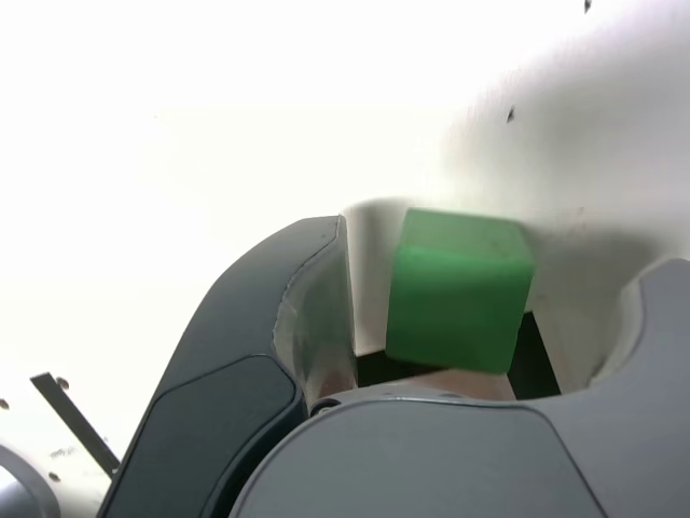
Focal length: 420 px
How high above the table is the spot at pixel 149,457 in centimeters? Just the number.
12.0
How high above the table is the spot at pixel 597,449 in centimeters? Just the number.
11.2
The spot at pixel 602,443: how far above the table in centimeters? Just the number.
11.1
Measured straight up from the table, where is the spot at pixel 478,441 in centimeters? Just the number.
11.3
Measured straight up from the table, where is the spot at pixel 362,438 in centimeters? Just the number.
11.5
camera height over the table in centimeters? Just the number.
15.6
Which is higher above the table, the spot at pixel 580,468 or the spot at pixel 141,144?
spot at pixel 580,468
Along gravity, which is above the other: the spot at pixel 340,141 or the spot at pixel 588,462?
spot at pixel 588,462
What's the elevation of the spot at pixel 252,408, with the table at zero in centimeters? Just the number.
11.1
